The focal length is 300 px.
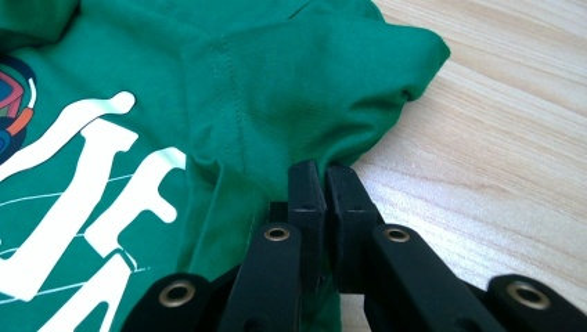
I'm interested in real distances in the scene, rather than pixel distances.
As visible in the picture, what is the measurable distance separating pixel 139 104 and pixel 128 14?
0.162 feet

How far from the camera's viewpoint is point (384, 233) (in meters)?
0.07

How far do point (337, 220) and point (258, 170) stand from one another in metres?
0.03

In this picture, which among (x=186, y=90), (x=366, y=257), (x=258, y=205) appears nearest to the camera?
(x=366, y=257)

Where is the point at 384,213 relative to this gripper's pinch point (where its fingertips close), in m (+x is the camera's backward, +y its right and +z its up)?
(0.000, 0.026, -0.009)

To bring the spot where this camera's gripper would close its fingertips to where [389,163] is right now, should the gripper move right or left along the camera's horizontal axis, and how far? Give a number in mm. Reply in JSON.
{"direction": "right", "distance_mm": 30}

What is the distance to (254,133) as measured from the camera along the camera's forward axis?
0.330ft

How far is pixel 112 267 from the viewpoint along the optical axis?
103 mm

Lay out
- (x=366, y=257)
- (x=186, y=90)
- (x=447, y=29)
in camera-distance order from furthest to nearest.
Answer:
(x=447, y=29) > (x=186, y=90) > (x=366, y=257)

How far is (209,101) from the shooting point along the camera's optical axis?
0.11 m

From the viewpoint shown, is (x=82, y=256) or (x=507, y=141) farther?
(x=507, y=141)

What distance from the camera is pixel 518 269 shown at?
0.10 metres

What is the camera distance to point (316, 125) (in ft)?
0.33

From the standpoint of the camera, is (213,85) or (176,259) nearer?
(176,259)

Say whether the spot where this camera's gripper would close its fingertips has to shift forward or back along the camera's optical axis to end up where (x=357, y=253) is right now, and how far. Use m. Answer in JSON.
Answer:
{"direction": "back", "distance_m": 0.038}

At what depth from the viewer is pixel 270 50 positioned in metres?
0.11

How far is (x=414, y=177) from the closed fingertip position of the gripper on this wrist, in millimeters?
40

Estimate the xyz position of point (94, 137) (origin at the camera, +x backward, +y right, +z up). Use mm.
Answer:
(-122, -81, 12)

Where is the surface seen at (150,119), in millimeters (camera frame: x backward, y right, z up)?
(-109, -52, 17)

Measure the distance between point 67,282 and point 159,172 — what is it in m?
0.05

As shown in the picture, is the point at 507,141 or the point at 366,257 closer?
the point at 366,257

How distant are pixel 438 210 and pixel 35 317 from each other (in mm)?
143

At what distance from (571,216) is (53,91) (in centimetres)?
21.7

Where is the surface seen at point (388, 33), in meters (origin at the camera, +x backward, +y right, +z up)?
(-0.106, 0.034, 0.047)

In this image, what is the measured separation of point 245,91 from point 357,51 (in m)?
0.04

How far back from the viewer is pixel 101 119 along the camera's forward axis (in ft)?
0.41

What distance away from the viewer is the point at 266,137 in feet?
0.33
